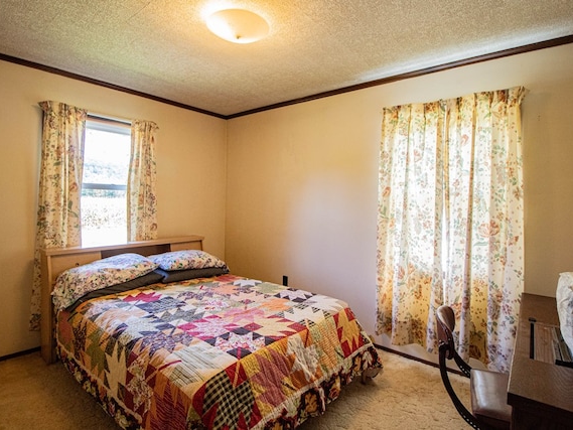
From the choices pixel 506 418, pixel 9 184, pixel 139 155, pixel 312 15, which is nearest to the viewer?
pixel 506 418

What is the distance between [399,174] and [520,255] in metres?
1.06

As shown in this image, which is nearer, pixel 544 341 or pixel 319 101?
pixel 544 341

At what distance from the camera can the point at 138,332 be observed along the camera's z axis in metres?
1.75

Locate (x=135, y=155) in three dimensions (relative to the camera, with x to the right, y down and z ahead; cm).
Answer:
(-159, -62, 322)

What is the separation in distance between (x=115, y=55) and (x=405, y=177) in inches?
102

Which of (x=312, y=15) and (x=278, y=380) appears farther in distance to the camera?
(x=312, y=15)

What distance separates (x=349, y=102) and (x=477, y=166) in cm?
134

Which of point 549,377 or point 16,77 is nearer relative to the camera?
point 549,377

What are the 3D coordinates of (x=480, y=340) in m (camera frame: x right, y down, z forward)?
(1.48, 0.96, 2.41)

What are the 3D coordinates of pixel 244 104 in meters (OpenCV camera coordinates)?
(-0.51, -1.34, 3.73)

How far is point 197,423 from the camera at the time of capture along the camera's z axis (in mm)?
1278

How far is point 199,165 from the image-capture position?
3967 millimetres

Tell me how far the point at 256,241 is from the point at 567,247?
2.93 meters

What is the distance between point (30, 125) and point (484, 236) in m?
3.81

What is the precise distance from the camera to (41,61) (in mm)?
2590

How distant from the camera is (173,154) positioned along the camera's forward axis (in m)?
3.67

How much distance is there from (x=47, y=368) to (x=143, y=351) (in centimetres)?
152

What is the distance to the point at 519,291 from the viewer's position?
2200 millimetres

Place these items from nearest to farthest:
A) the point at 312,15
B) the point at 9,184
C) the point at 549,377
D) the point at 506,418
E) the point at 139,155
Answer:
the point at 549,377, the point at 506,418, the point at 312,15, the point at 9,184, the point at 139,155

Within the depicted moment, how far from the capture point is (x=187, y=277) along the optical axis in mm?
2876

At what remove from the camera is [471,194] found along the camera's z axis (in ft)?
7.84

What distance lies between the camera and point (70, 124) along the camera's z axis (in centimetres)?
274
